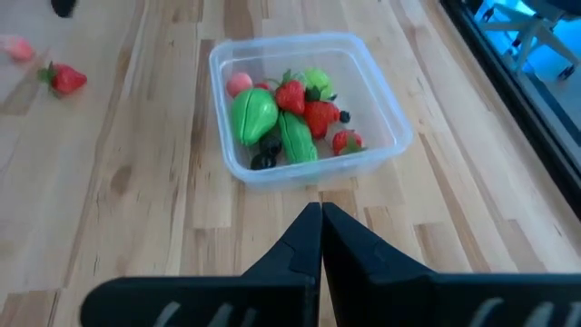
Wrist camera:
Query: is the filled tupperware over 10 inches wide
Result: No.
